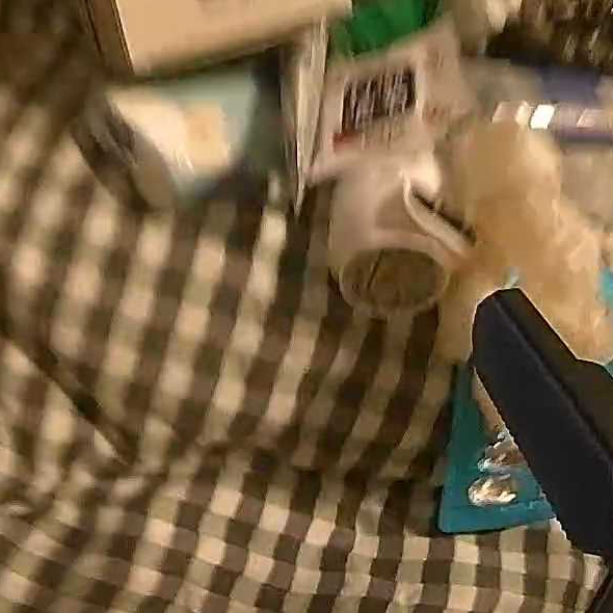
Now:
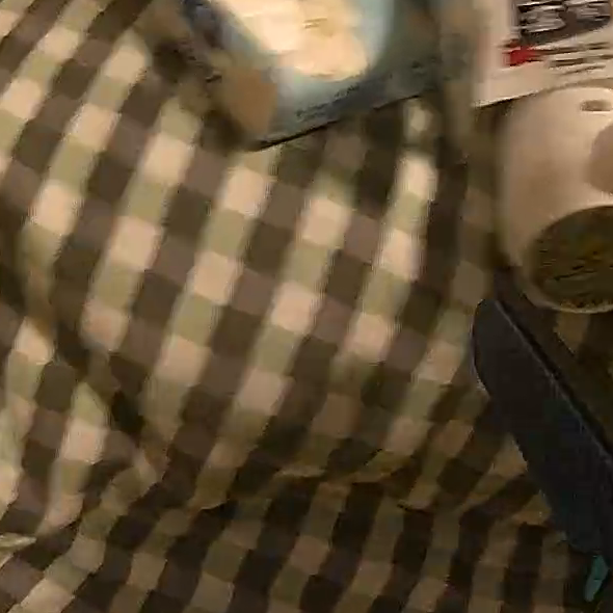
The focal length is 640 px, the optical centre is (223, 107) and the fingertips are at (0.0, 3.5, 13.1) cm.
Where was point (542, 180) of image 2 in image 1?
[349, 229]
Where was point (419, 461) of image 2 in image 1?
[297, 428]
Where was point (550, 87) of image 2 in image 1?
[361, 159]
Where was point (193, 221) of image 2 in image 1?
[121, 267]
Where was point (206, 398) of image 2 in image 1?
[139, 388]
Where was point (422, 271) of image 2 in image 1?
[277, 293]
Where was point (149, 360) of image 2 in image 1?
[98, 363]
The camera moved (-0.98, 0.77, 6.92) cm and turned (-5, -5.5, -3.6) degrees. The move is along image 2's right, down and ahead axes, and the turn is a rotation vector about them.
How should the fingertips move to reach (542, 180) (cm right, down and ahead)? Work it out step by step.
Match in image 1: (349, 229)
Lens distortion: too large to triangulate
Depth by eye: about 12.0 cm
Right of the camera: about 6.6 cm
Down from the camera: about 1.5 cm
Offset = (right, down, depth) - fingertips = (6.6, 1.5, 12.0) - (0.0, 3.5, 13.1) = (6.6, -2.0, -1.1) cm
If I closed now, would that point be between the fingertips? no
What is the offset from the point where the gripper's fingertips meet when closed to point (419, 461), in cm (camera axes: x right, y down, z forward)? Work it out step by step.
Match in image 1: (297, 428)
Lens distortion: too large to triangulate
Depth by eye: about 12.9 cm
Right of the camera: about 4.6 cm
Down from the camera: about 8.3 cm
Offset = (right, down, depth) - fingertips = (4.6, 8.3, 12.9) - (0.0, 3.5, 13.1) = (4.6, 4.8, -0.2) cm
If I closed now, would that point be between the fingertips? no
